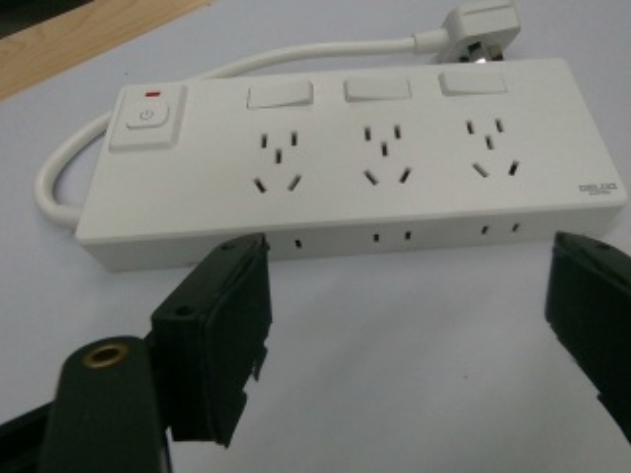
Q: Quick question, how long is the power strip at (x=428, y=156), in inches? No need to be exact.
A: 8
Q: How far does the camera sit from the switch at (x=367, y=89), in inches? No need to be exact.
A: 8
